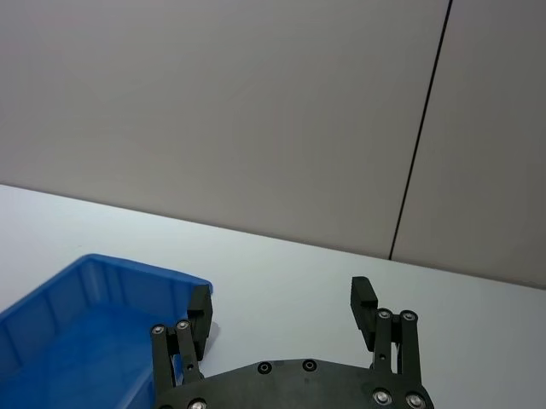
> Which lies at a shorter distance from the camera: the spot at pixel x=356, y=209 or the spot at pixel x=468, y=308?
the spot at pixel x=468, y=308
> depth from camera for the spot at pixel x=325, y=269
No need to be exact. Say it as you would aloud.
five hundred thirty millimetres
> At what distance from the camera does the spot at pixel x=258, y=279 appear? No need to be exact. Say it as you would aloud.
five hundred six millimetres
> Need to know the nearer one: the spot at pixel x=531, y=96 or the spot at pixel x=403, y=336.
the spot at pixel x=403, y=336
> Distance, the spot at pixel x=100, y=45 to the spot at pixel x=356, y=209? No need to be exact. Say it as you would aloud.
five hundred five millimetres
> Determine the distance from the spot at pixel x=258, y=279 to the spot at pixel x=403, y=336. No need to be exact. Say it as you would aloud.
three hundred eighty-four millimetres
> What's the camera's distance to the spot at pixel x=100, y=45? No need to be exact. Say it as you would aloud.
five hundred fifty-six millimetres
